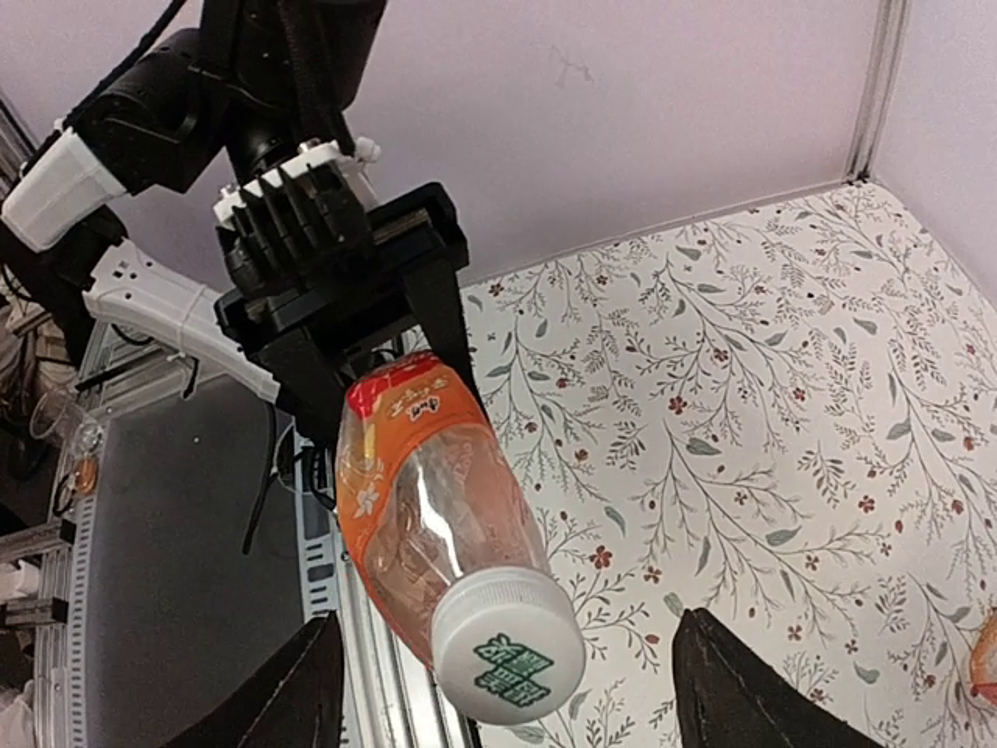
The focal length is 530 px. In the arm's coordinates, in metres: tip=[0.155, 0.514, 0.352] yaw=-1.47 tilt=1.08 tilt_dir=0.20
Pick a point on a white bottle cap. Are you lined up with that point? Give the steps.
White bottle cap: pixel (507, 635)
Where the gripper would land if lowered vertically: (507, 642)
Error right in the picture ≈ 0.002 m
Error up in the picture ≈ 0.000 m
Picture right, in the arm's axes = (cos(yaw), sin(yaw)) = (cos(-1.47), sin(-1.47)) = (0.101, -0.995)
Picture up, in the arm's axes = (-sin(yaw), cos(yaw)) = (0.995, 0.101)
Move = error right × picture right + error up × picture up = 0.002 × (0.101, -0.995) + 0.000 × (0.995, 0.101) = (0.000, -0.002) m
Target = tip + move = (0.155, 0.514) + (0.000, -0.002) = (0.155, 0.512) m
Length of the move = √(0.000² + (-0.002)²) = 0.002 m
Lined up (within 0.02 m)? 0.002 < 0.02, so yes
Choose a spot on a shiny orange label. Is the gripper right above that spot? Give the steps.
Shiny orange label: pixel (413, 398)
Where the gripper would land if lowered vertically: (507, 642)
Error right in the picture ≈ -0.029 m
Error up in the picture ≈ 0.070 m
Picture right, in the arm's axes = (cos(yaw), sin(yaw)) = (cos(-1.47), sin(-1.47)) = (0.101, -0.995)
Picture up, in the arm's axes = (-sin(yaw), cos(yaw)) = (0.995, 0.101)
Move = error right × picture right + error up × picture up = -0.029 × (0.101, -0.995) + 0.070 × (0.995, 0.101) = (0.067, 0.036) m
Target = tip + move = (0.155, 0.514) + (0.067, 0.036) = (0.222, 0.550) m
Length of the move = √(0.067² + 0.036²) = 0.076 m
Lined up (within 0.02 m)? 0.076 ≥ 0.02, so no
